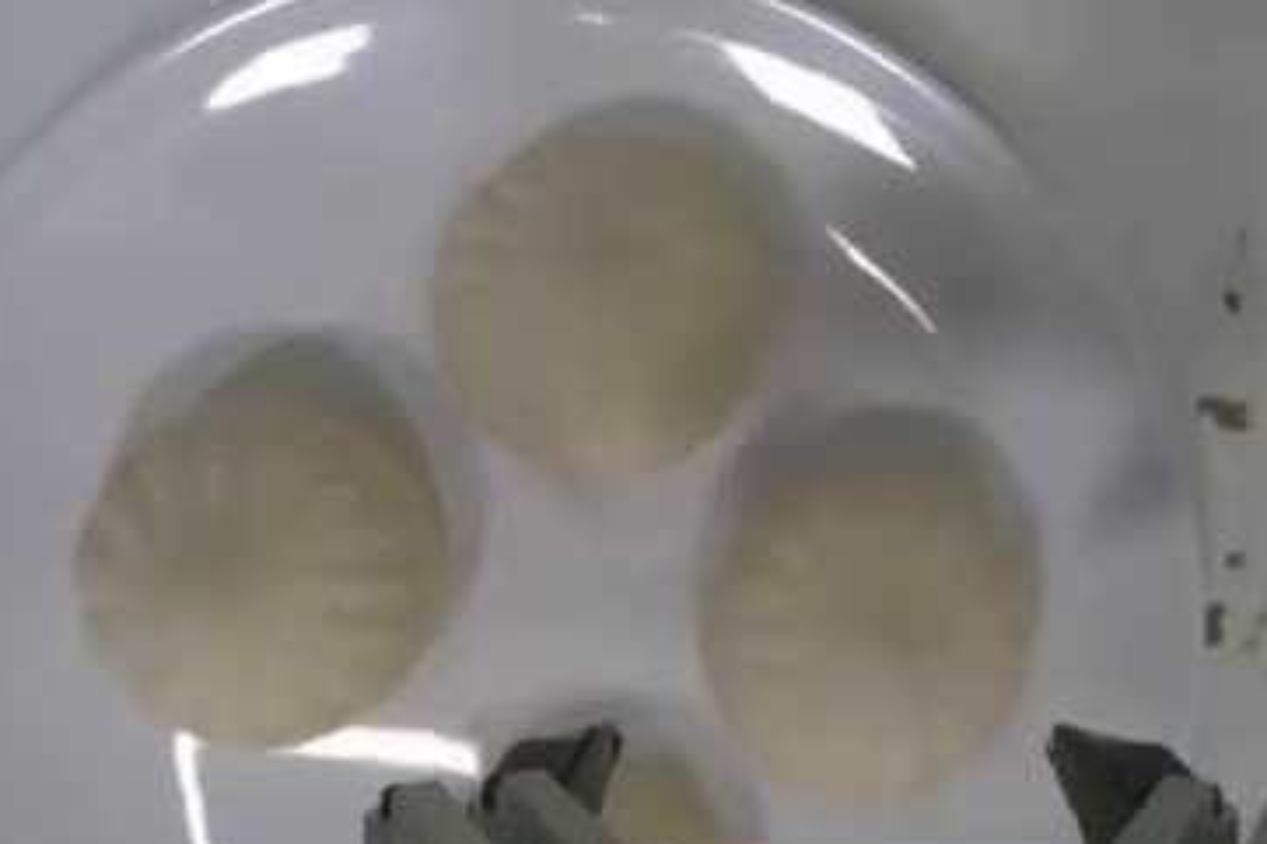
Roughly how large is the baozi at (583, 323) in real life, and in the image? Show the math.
Real span ≈ 8.7 cm
Edges: (488, 420), (740, 167)
Span in pixels = √((740 - 488)² + (420 - 167)²) = 357 px
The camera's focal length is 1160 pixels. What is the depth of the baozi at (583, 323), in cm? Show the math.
Distance from the camera = focal length · real span / span in pixels = 1160 · 8.7 / 357 = 28.3 cm
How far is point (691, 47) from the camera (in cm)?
27.3
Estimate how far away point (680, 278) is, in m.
0.285
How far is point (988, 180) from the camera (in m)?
0.280
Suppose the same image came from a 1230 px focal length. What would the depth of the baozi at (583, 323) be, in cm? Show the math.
Distance from the camera = focal length · real span / span in pixels = 1230 · 8.7 / 357 = 30.0 cm
